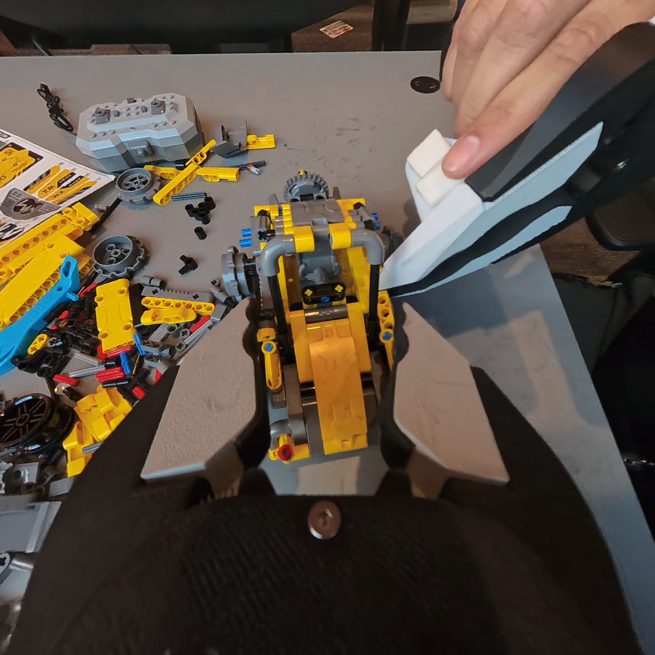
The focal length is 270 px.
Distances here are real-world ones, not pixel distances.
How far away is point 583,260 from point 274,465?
1366mm

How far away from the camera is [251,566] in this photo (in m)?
0.044

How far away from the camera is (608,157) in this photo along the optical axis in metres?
0.114

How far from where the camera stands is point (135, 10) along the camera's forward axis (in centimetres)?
33.7

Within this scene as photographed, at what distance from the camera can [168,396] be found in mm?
79

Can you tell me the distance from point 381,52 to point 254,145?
231mm

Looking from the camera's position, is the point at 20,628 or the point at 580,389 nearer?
the point at 20,628

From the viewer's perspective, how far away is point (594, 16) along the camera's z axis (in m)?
0.090

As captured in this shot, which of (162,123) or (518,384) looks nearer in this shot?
(518,384)

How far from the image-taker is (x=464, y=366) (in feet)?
0.295

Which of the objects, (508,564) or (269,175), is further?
(269,175)

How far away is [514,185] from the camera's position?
10.5 centimetres

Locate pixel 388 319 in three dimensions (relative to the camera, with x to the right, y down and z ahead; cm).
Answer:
(3.3, -0.4, 14.8)

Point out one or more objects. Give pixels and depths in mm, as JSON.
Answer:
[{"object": "sticker sheet", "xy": [31, 184], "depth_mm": 263}]

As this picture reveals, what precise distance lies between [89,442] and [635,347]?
1.518 feet

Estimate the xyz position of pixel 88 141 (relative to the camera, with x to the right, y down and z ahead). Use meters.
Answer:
(-0.208, -0.162, 0.239)

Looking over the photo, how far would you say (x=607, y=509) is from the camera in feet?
0.515

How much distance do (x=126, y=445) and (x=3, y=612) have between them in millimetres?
182
